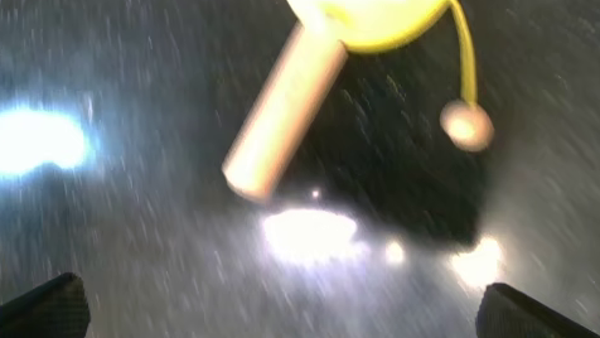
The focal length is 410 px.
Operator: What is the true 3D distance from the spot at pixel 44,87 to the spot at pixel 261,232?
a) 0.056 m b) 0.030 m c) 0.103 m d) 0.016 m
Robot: c)
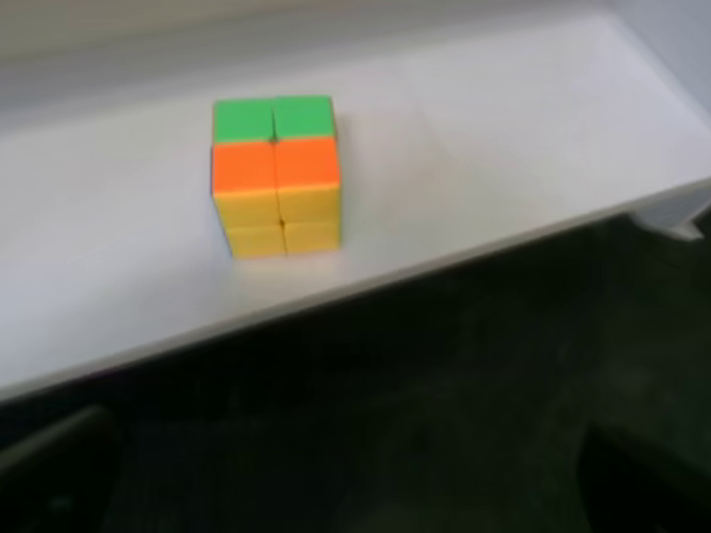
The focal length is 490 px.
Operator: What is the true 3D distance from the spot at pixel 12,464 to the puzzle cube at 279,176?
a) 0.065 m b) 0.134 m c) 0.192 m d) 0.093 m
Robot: b)
